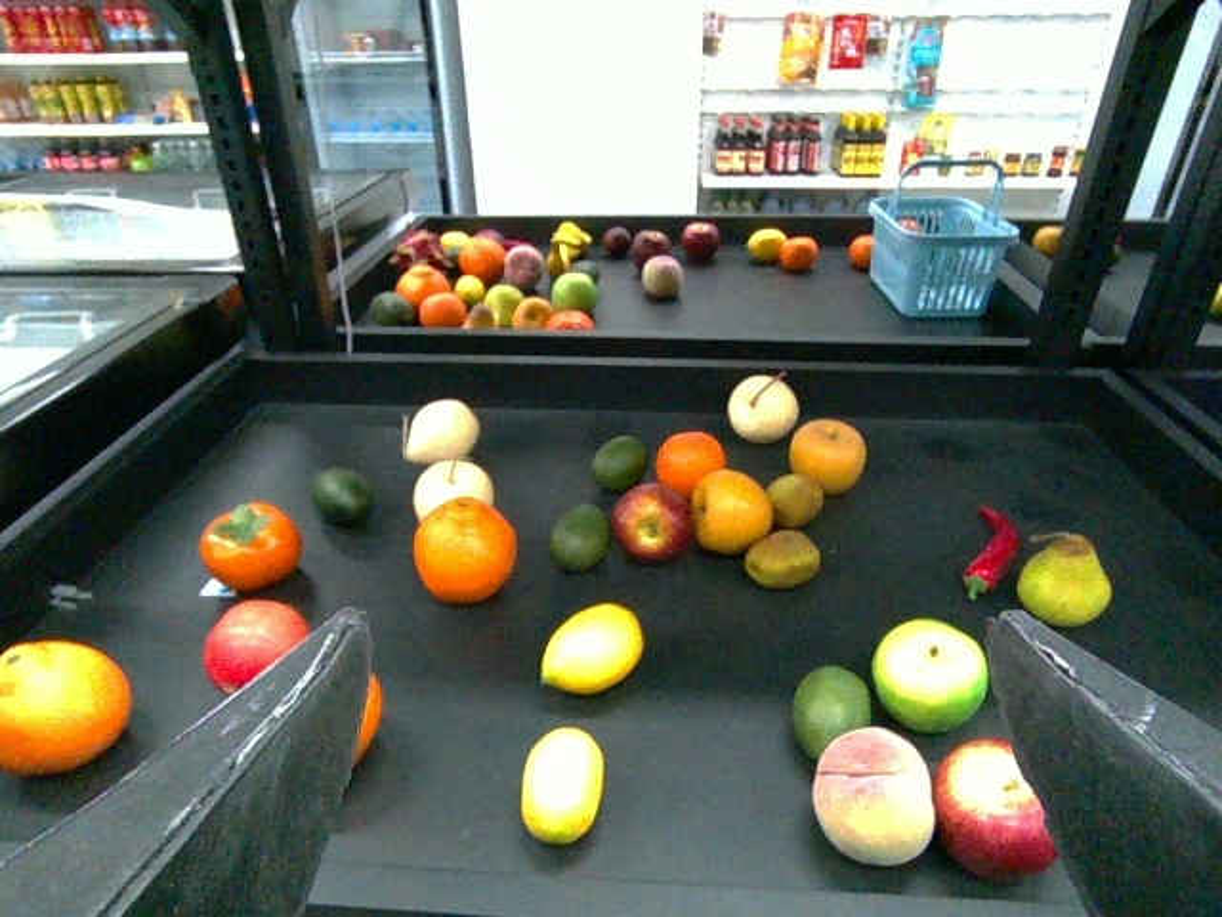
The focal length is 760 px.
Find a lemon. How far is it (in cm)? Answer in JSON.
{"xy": [590, 648], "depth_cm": 60.8}
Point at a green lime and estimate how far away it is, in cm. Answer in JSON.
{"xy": [831, 711], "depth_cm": 55.8}
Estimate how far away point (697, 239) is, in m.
1.673
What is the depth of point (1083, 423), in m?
1.011
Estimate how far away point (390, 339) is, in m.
1.114
